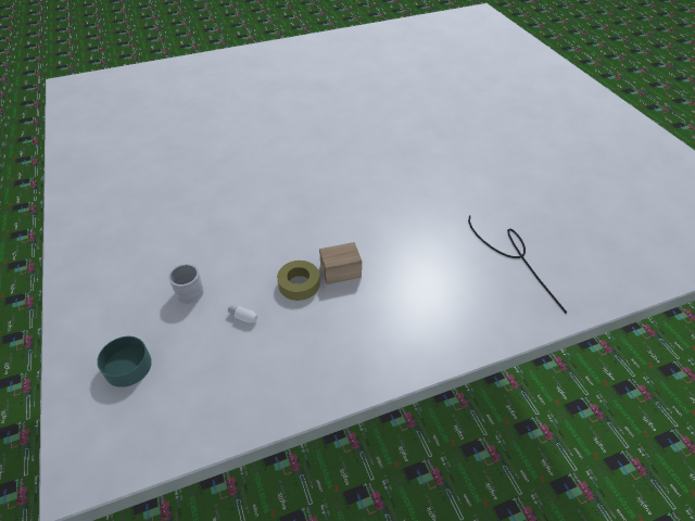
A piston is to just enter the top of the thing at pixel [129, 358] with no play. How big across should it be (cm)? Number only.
5.6
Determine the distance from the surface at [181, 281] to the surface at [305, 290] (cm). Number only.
18.1
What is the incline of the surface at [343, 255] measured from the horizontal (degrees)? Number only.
0
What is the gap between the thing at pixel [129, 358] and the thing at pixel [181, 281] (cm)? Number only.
8.3
